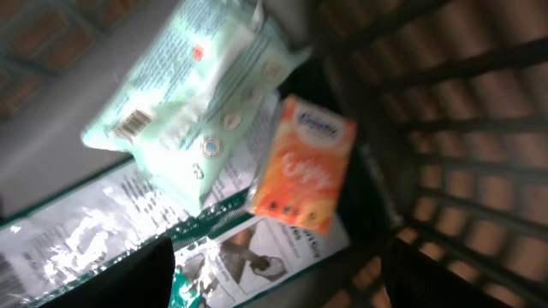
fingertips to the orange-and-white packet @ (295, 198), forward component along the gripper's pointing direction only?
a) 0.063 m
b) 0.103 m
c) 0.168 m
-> a
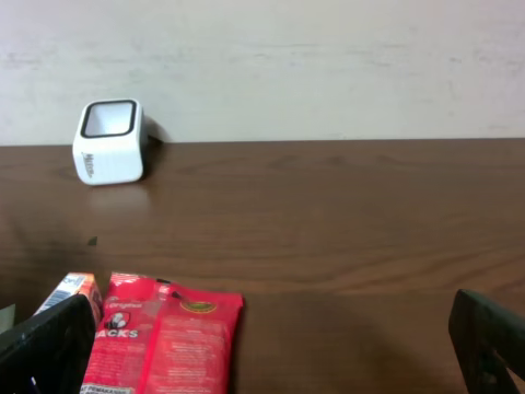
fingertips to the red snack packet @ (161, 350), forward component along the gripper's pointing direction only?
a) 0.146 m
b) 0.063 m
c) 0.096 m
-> c
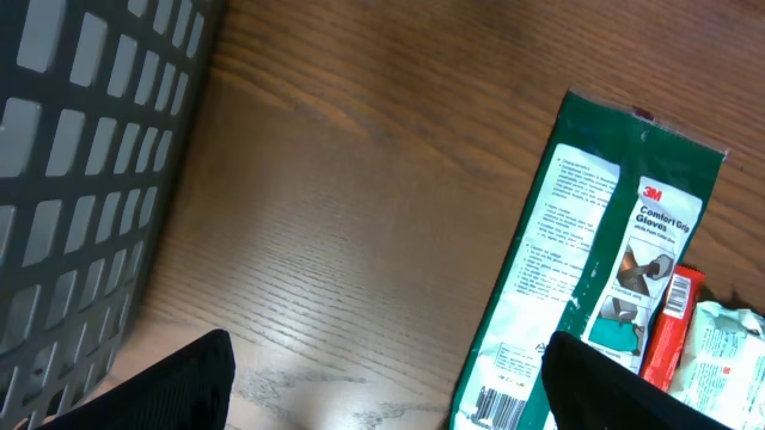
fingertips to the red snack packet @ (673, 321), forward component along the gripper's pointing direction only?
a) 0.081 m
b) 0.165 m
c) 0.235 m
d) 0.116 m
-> b
